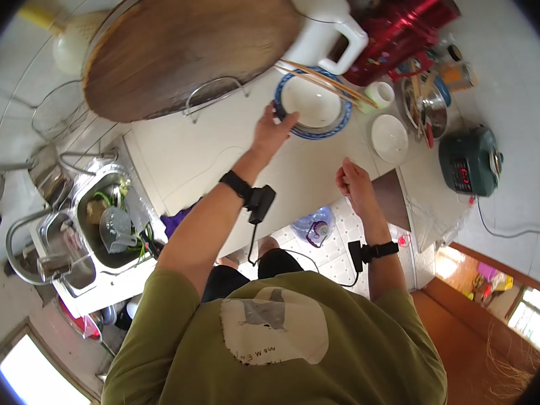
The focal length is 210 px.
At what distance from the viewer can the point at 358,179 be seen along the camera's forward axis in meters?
0.422

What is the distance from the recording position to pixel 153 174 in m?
0.518

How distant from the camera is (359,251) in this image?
16.15 inches

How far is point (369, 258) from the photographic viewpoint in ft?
1.303

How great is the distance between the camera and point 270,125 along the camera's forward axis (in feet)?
1.264

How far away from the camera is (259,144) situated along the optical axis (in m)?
0.369

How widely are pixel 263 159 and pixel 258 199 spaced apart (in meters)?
0.075

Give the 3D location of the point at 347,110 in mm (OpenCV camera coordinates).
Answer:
(191, -226, 450)

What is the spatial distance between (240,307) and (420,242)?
70.9 centimetres

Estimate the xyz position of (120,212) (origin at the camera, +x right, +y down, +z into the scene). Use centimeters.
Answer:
(-52.4, 3.6, 58.8)

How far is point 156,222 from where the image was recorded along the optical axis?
548 millimetres

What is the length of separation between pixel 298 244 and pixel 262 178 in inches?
38.59

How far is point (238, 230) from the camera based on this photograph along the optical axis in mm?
534

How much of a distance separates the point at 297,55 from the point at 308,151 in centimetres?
25.6

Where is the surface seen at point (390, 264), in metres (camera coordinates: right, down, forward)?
(0.246, 0.128, 0.361)

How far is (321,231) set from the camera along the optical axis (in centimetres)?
95.6

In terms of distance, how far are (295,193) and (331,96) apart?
270mm

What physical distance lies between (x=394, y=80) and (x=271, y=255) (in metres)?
0.707
